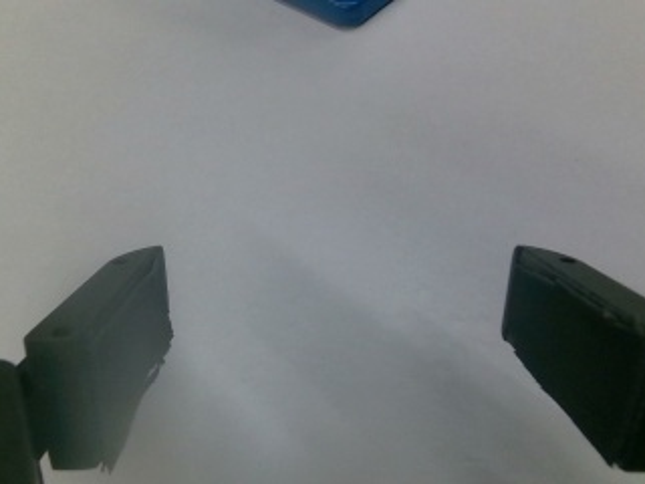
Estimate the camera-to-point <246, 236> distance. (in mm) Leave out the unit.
151
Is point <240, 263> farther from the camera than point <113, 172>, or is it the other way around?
point <113, 172>
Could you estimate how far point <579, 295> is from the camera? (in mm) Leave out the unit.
72
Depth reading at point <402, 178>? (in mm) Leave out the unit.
159
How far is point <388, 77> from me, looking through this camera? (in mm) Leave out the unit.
184
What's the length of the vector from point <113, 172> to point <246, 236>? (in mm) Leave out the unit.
66
